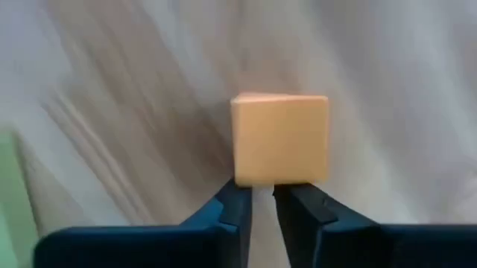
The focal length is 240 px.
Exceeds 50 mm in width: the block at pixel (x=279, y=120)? No
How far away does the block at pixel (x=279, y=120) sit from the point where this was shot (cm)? 8.4 cm
